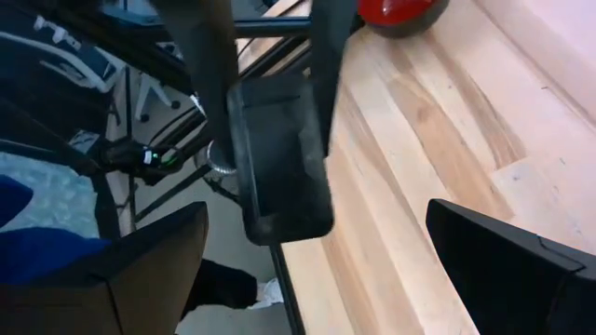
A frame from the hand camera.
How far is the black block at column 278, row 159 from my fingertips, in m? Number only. 0.028
